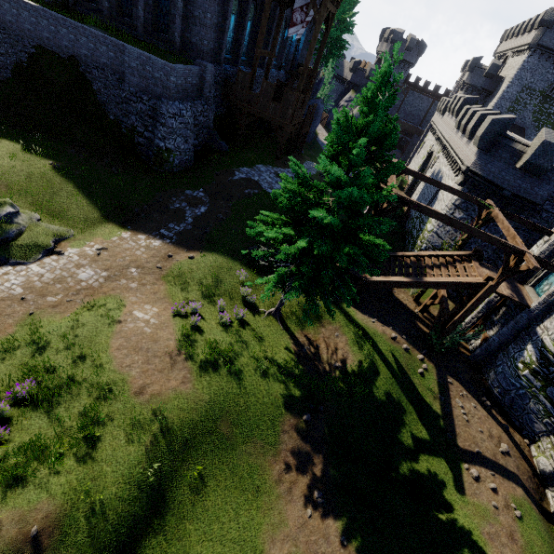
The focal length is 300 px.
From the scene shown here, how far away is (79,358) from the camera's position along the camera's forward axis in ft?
35.1

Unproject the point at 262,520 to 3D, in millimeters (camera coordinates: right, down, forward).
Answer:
(-462, 7590, 9306)

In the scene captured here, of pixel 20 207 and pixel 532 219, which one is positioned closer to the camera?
pixel 20 207

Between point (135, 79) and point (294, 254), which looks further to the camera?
point (135, 79)

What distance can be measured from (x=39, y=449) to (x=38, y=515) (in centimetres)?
158

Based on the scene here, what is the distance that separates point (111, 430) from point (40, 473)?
1.78 m

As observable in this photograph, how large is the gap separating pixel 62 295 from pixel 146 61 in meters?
15.1

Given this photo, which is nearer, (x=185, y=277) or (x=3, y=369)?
(x=3, y=369)

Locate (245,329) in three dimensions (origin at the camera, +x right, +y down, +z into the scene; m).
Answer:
(-1.48, 2.45, 13.98)

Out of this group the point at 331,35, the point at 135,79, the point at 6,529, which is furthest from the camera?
the point at 331,35

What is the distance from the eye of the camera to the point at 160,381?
10685mm

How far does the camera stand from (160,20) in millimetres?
21276

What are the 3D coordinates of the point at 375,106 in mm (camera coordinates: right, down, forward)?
(2837, -4893, 8502)

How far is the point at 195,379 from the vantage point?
1110 centimetres

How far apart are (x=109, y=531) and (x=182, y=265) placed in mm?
11073

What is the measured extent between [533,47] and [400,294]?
4285cm

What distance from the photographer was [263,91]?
75.9ft

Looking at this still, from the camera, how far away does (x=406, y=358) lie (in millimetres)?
15005

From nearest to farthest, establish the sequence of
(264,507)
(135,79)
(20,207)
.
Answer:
(264,507)
(20,207)
(135,79)

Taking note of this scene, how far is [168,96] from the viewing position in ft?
62.9

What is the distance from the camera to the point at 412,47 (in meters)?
51.3

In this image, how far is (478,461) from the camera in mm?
12182

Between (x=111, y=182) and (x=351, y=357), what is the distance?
1762 centimetres
